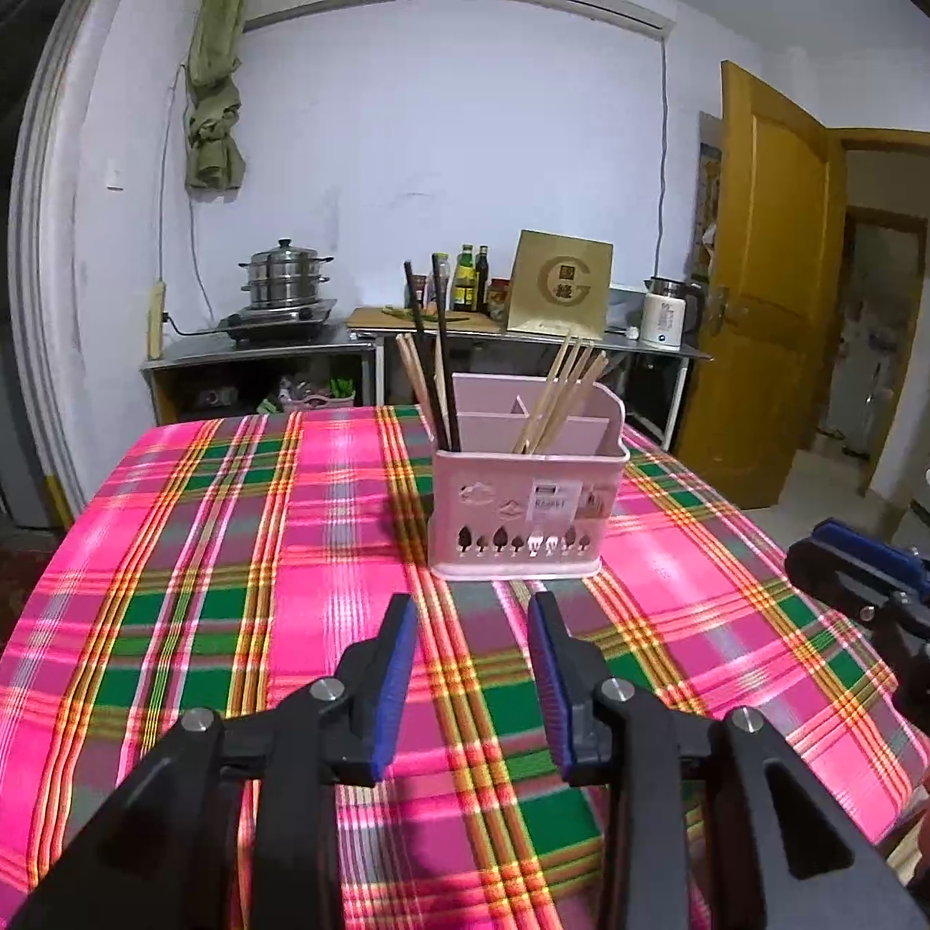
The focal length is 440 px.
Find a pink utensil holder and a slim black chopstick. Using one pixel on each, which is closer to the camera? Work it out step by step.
Pink utensil holder: at (509, 514), depth: about 32.4 cm
Slim black chopstick: at (453, 428), depth: about 28.5 cm
Comparison: 28.5 < 32.4
Answer: slim black chopstick
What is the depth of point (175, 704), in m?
0.212
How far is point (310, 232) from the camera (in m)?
1.320
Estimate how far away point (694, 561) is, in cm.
37.6
